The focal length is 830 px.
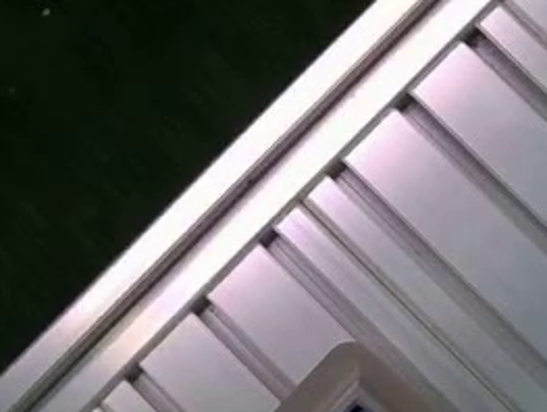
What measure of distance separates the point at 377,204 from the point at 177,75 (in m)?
0.91

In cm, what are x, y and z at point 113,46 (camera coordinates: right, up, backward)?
(-22.9, 22.9, -123.5)

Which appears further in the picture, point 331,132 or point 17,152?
point 17,152

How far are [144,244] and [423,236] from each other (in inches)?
4.55

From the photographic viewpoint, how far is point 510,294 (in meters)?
0.33

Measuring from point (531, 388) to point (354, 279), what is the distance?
0.278ft

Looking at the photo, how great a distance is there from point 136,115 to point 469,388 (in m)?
0.95

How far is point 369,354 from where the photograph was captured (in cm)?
32.8

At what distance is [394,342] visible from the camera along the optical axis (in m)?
0.33

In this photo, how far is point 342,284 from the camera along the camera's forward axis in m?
0.34

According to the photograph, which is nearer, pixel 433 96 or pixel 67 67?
pixel 433 96

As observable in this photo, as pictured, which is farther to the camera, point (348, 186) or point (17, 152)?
point (17, 152)

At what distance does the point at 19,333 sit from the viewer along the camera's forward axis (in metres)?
1.20

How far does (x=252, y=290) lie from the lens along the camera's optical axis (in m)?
0.34

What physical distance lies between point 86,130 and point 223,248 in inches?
36.28

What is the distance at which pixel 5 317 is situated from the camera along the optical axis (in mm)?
1202

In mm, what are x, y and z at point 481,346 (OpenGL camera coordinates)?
(85, -57, -328)

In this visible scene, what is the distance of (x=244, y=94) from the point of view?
119.9cm

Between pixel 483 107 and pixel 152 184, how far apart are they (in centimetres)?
89.7

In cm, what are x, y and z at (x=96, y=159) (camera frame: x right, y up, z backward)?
(-25.1, 6.5, -121.5)

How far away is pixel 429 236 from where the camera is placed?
33.6cm
